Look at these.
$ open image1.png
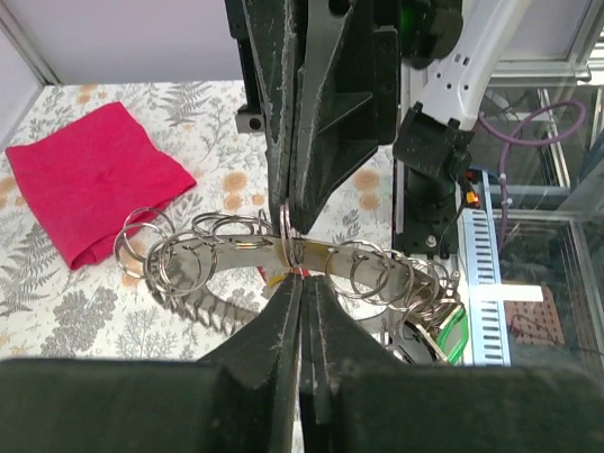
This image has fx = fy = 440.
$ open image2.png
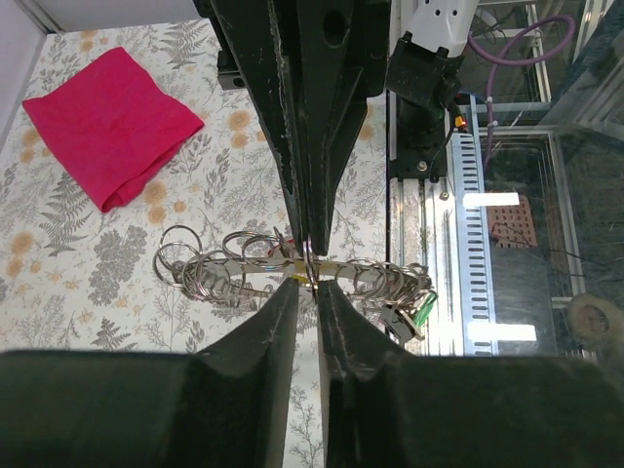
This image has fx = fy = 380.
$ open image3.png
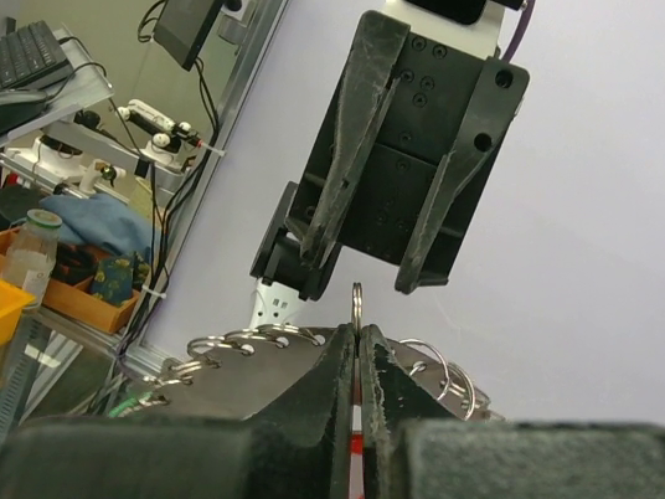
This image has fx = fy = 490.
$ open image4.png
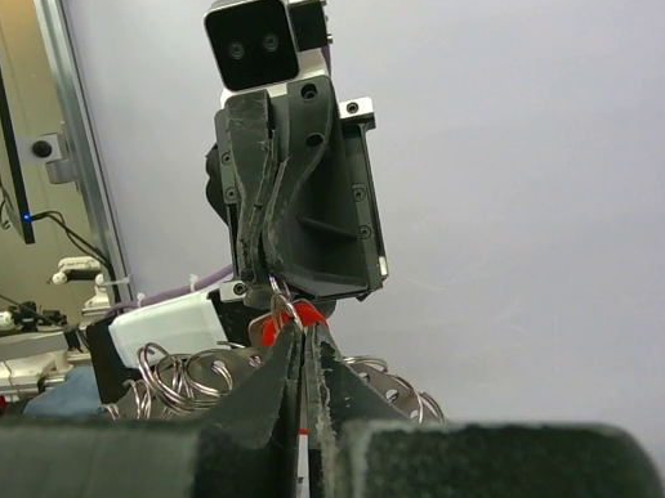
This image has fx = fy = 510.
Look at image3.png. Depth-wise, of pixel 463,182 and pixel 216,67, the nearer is pixel 463,182.
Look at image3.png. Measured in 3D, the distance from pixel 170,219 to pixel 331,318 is 30 cm.
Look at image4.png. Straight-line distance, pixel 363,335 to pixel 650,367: 42 cm.
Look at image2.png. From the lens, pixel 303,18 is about 11 cm away.
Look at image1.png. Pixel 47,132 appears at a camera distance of 82 cm.
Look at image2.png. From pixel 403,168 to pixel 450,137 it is 9 cm.
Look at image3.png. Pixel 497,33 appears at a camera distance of 23 cm.
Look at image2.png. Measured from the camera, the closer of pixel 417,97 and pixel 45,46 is pixel 417,97.
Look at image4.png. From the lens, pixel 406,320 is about 74 cm away.
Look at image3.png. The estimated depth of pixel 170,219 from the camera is 79 cm.
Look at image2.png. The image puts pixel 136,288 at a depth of 56 cm.
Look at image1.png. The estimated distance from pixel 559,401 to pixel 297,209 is 11 cm.
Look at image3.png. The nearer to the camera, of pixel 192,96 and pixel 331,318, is pixel 331,318.
